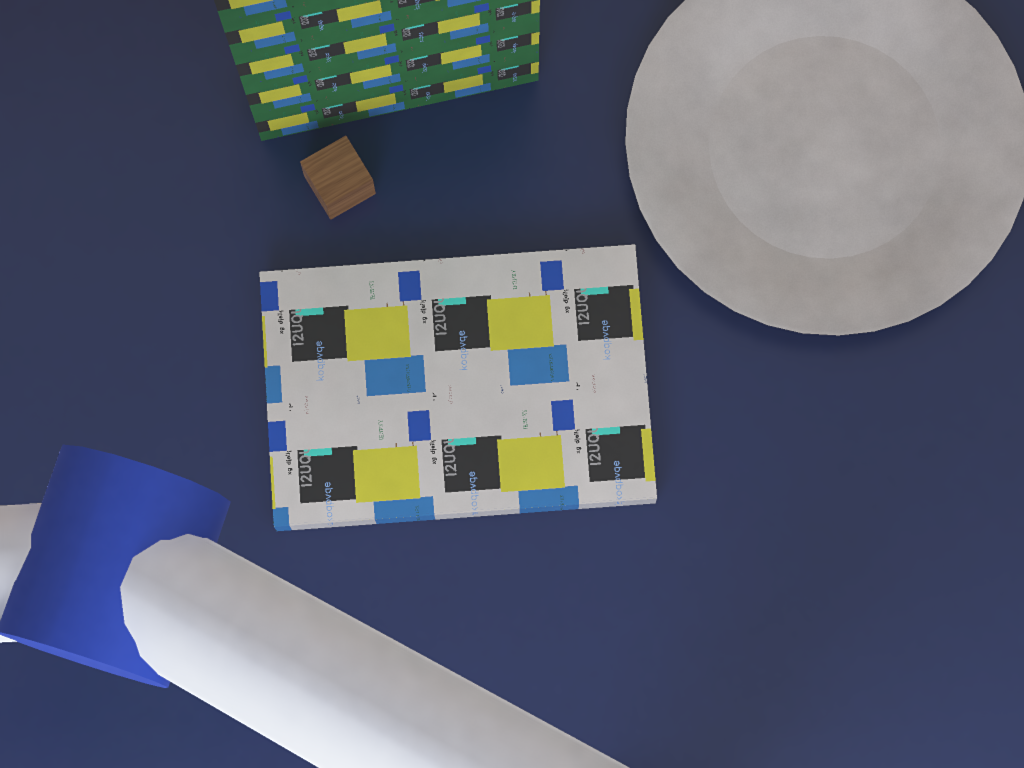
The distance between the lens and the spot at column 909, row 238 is 171 cm.
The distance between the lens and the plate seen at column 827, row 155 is 173 cm.
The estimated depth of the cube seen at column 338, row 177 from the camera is 169 cm.
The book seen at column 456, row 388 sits 168 cm from the camera.
